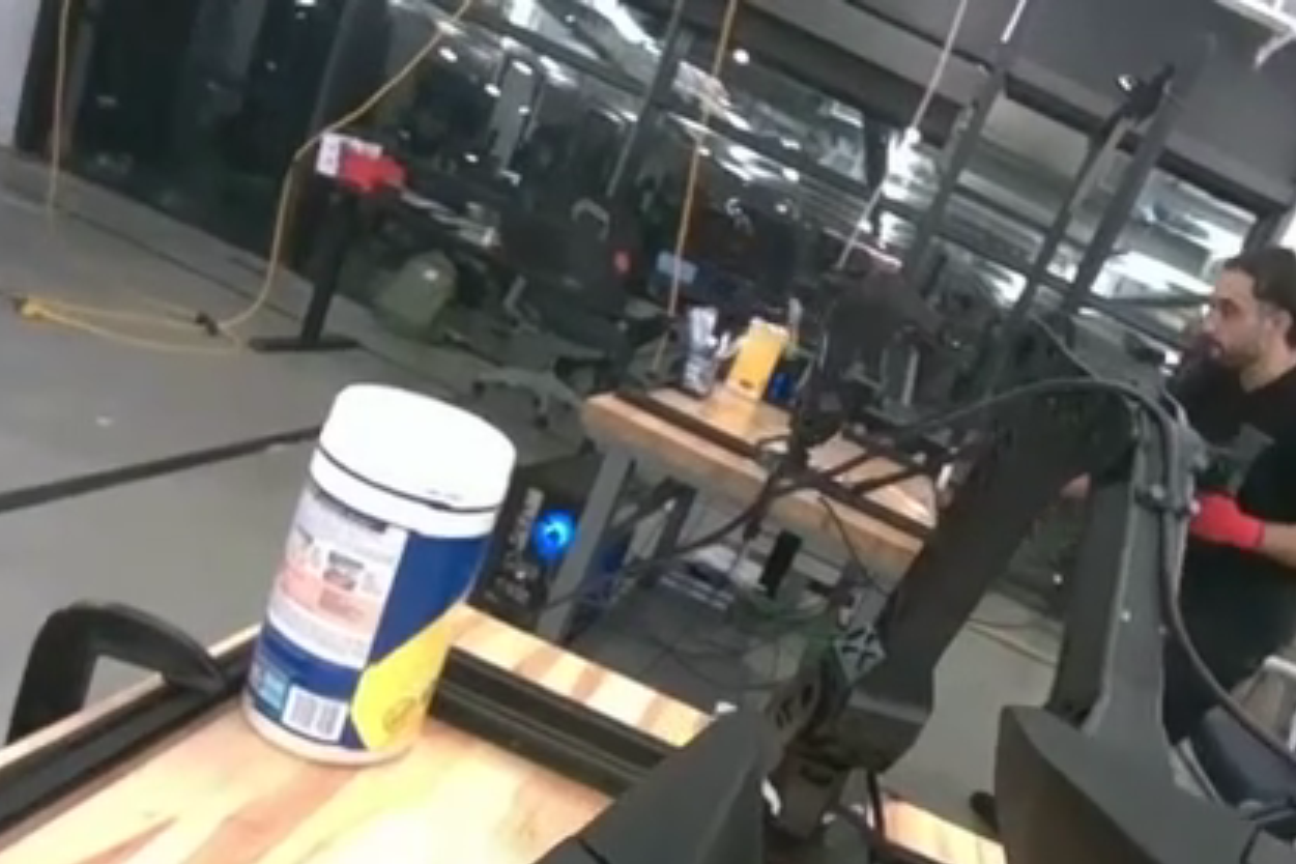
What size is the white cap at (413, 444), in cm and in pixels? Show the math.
True size ≈ 10.4 cm
Opposite edges: (330, 417), (510, 477)
Size in pixels = sqrt((510 - 330)^2 + (477 - 417)^2) = 190 px
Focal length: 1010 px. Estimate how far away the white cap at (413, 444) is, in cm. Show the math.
Distance from the camera = focal length * true size / size in pixels = 1010 * 10.4 / 190 = 55.3 cm
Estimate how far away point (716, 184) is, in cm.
445.1
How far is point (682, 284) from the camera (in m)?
4.493
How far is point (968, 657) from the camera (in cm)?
406.2
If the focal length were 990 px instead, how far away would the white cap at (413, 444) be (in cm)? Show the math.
Distance from the camera = focal length * true size / size in pixels = 990 * 10.4 / 190 = 54.2 cm
